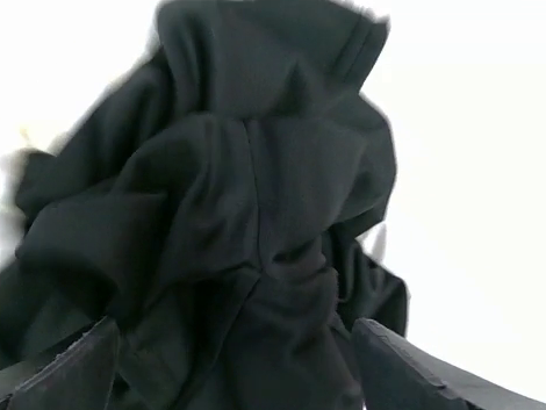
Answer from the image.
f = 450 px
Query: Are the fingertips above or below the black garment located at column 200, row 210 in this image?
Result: The fingertips appear below the black garment located at column 200, row 210 in the image.
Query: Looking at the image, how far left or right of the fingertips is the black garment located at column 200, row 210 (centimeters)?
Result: Roughly 1.2 cm left.
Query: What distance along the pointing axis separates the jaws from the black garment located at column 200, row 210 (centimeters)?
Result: 2.3 cm ahead.
